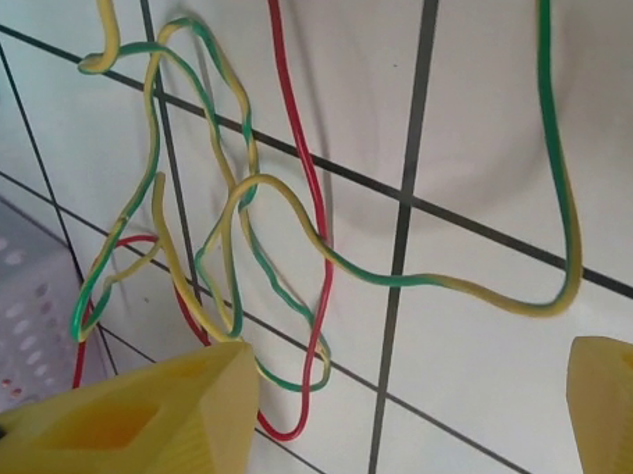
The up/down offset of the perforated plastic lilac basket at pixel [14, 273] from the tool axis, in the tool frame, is 0.104 metres down.
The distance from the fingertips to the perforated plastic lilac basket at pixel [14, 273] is 0.277 metres.
